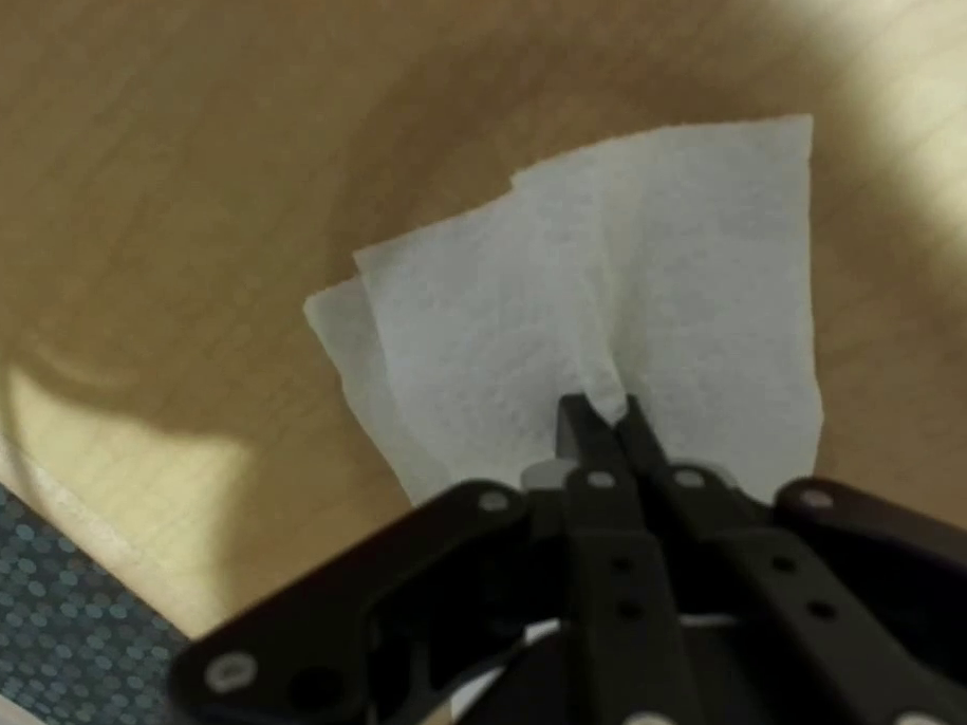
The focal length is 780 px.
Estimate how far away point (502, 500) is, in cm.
12.1
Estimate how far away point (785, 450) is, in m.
0.182
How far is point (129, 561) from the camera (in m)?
0.223
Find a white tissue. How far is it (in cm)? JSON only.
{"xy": [471, 334], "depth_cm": 17.8}
